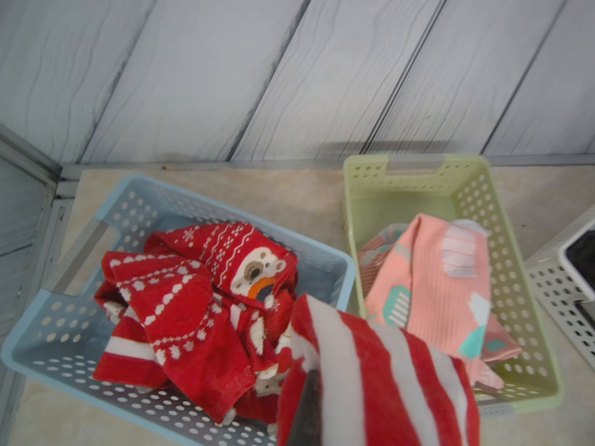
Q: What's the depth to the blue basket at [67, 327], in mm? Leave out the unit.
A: 295
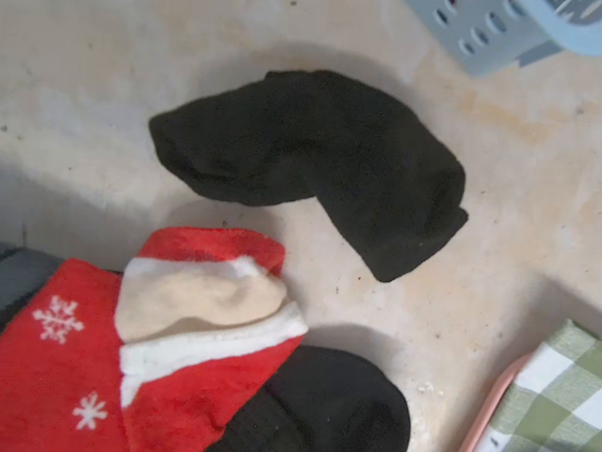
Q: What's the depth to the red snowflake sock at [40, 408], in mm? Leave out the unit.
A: 156
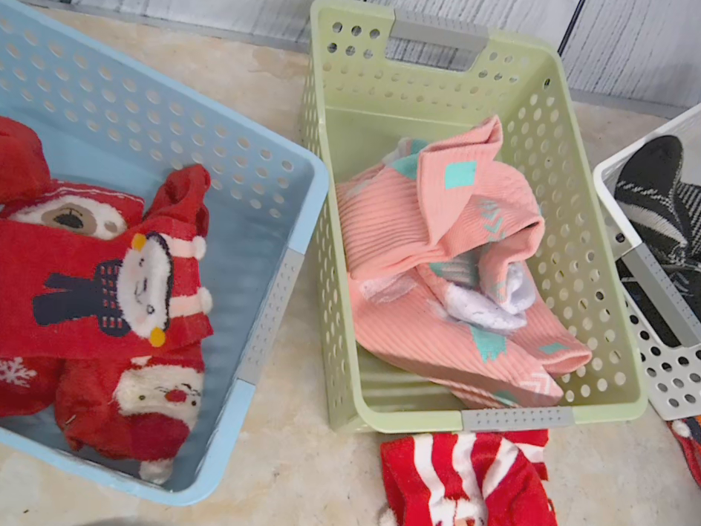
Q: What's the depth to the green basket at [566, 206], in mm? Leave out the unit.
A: 409
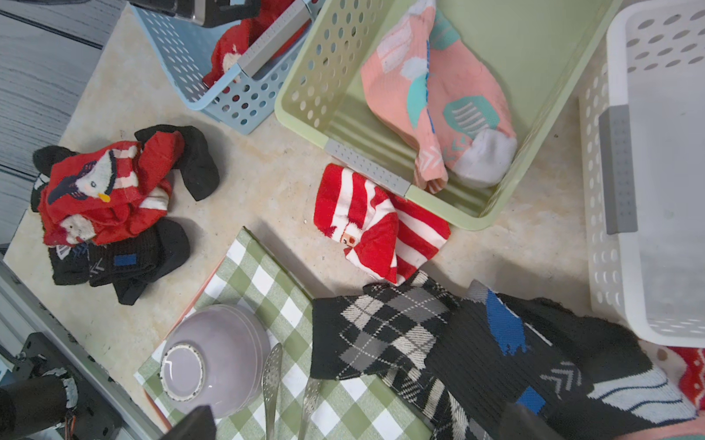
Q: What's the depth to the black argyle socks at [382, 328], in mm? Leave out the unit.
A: 254
